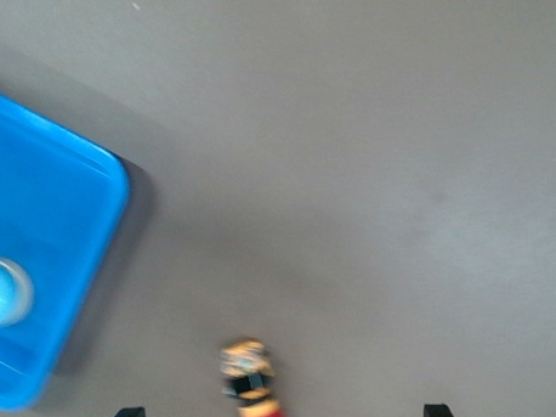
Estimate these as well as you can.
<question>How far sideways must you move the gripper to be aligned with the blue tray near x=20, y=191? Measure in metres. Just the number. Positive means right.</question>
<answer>-0.269</answer>
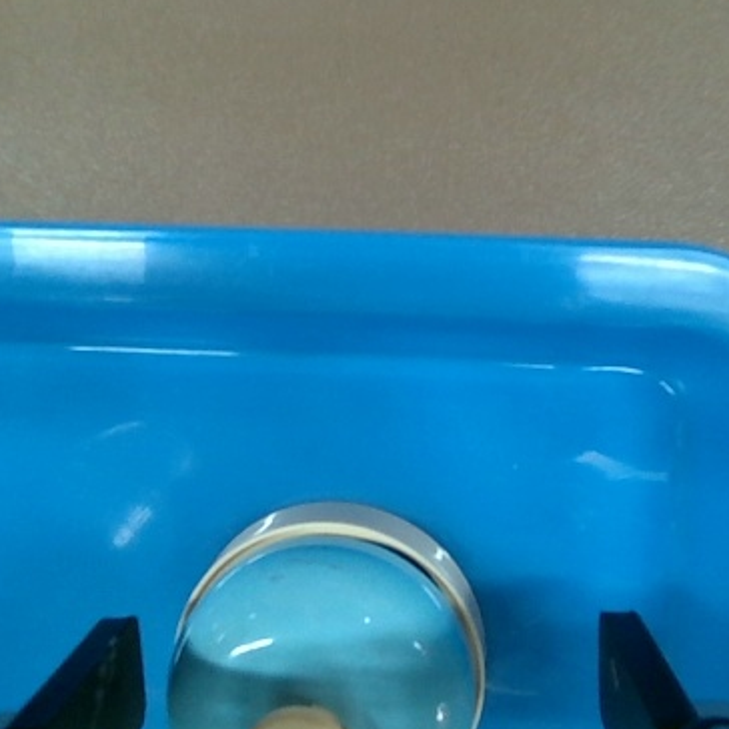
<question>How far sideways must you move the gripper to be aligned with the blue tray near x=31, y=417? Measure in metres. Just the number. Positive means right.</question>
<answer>-0.072</answer>
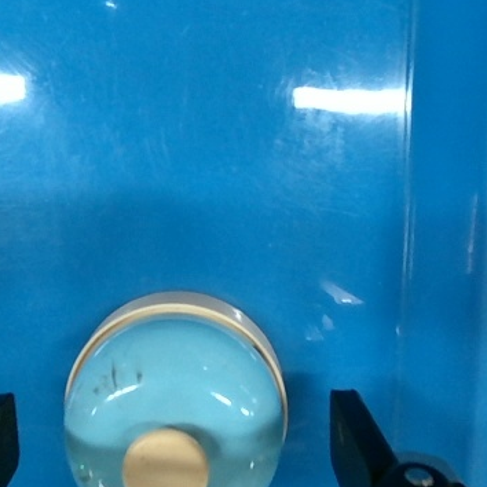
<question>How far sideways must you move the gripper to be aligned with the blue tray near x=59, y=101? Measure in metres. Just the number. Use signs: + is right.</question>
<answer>-0.033</answer>
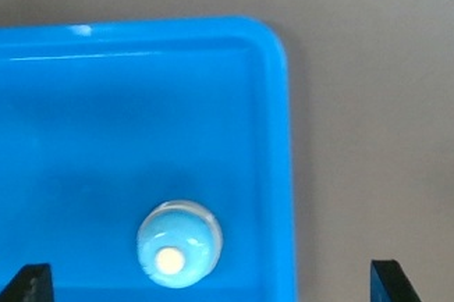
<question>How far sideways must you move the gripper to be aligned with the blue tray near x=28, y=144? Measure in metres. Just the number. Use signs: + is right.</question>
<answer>-0.163</answer>
